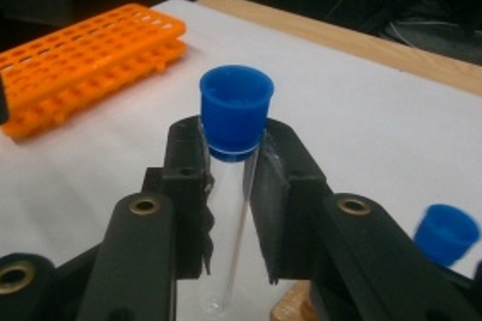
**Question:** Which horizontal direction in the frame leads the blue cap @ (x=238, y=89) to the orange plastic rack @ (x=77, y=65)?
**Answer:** left

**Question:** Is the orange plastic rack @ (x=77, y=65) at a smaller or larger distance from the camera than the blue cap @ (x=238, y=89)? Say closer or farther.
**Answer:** farther

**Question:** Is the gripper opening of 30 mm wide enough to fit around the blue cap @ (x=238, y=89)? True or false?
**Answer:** true

